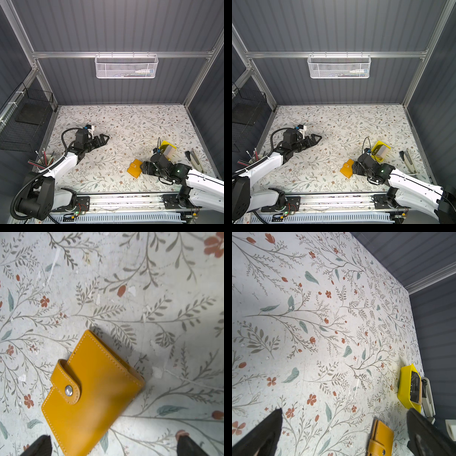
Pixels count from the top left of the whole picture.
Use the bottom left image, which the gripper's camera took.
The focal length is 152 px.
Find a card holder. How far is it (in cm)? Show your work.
Position in the image: (93, 394)
Opposite edges: (52, 373), (112, 423)
Apparent size = √((112 - 52)² + (423 - 373)²) = 78 px
Real size ≈ 7.7 cm
Distance from the camera = focal length · real size / apparent size = 152 · 7.7 / 78 = 15.0 cm
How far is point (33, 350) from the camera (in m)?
0.20
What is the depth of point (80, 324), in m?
0.17
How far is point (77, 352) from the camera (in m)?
0.15
